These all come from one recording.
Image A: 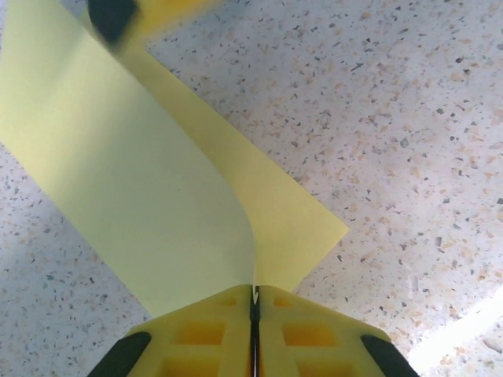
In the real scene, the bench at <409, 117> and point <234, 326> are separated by 106 mm, point to point.
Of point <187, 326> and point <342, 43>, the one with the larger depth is point <342, 43>.
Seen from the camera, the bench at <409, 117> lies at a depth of 123 mm.
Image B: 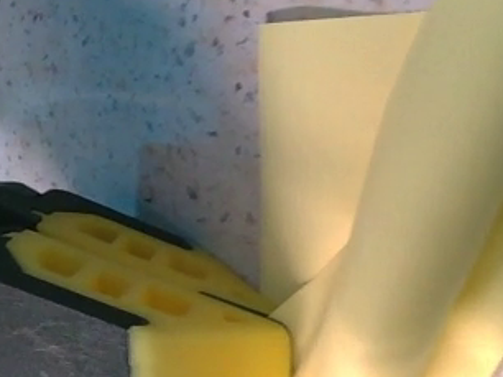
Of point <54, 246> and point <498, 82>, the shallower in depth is point <498, 82>.
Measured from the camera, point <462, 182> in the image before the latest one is 116 mm away.
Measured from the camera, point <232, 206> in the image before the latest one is 143 mm away.
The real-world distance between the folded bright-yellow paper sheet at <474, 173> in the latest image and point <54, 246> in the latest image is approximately 82 mm.
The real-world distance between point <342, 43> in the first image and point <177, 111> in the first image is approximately 84 mm.
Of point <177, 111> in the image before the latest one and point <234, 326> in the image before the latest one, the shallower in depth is point <234, 326> in the image before the latest one.
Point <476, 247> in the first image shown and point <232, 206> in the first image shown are 99 mm apart.
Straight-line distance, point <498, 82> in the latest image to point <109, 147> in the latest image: 119 mm.
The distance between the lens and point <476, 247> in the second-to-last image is 113 mm.
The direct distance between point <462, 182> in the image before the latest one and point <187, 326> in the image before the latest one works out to 112 mm.
